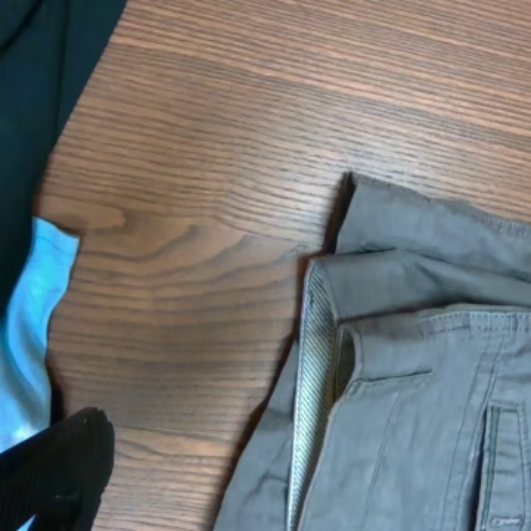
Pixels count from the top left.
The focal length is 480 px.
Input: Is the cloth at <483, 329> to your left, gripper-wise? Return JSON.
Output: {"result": false}
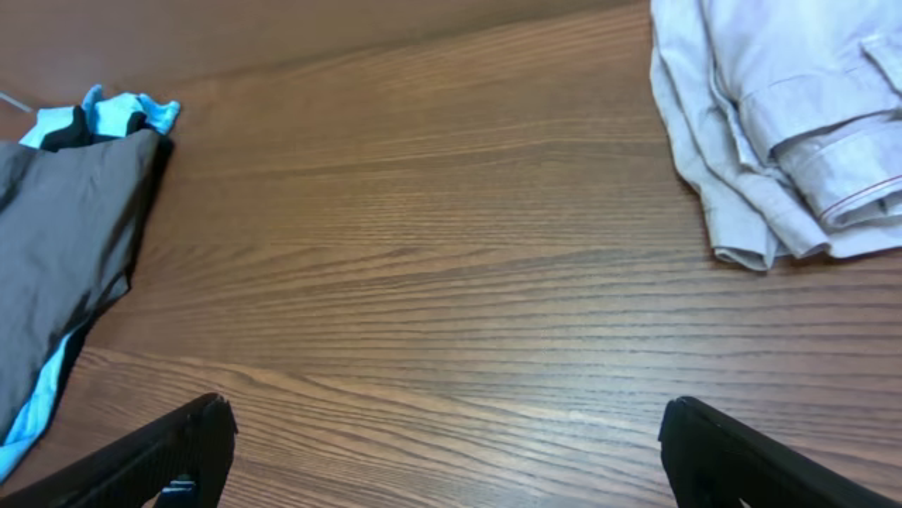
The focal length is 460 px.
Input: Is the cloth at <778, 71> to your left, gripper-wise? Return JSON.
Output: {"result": false}
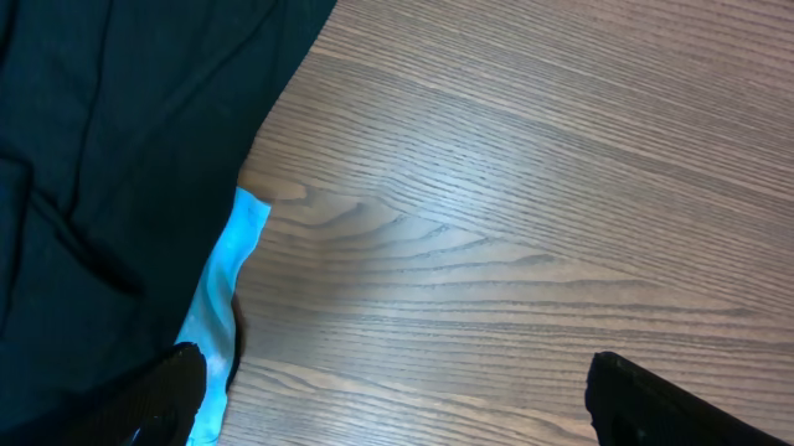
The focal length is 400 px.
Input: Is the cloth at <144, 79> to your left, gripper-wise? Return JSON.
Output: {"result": true}
